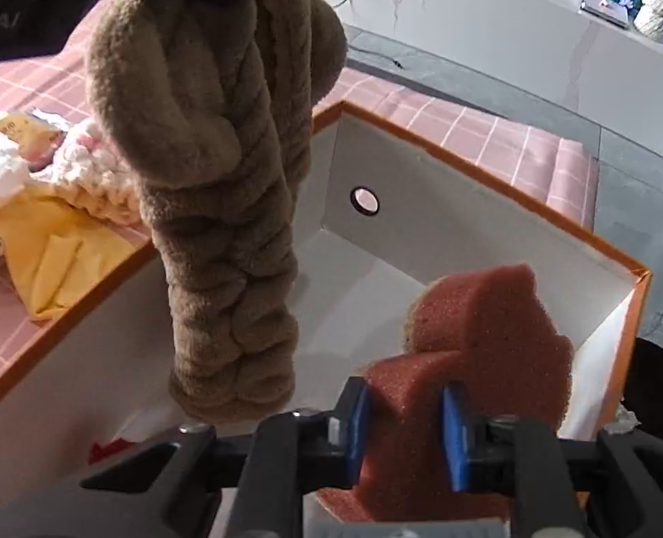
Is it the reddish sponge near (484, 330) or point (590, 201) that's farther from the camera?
point (590, 201)

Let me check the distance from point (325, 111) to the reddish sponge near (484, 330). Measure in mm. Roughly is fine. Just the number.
176

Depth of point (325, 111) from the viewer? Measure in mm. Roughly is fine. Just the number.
286

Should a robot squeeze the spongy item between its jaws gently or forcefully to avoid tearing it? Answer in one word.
Gently

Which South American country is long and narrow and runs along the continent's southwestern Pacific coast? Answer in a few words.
Chile

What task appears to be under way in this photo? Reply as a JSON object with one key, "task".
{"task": "moving soft items into or out of a box"}

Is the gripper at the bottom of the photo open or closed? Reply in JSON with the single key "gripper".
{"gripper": "open"}

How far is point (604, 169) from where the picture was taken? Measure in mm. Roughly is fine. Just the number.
1185

